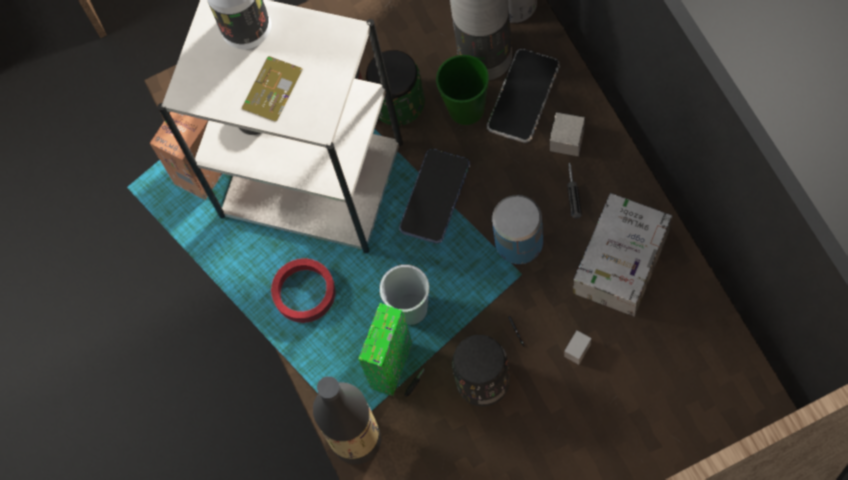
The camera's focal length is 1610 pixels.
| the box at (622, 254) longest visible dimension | 16 centimeters |
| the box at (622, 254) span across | 10 centimeters |
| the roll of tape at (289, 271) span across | 10 centimeters |
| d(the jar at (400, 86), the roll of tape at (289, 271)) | 34 centimeters |
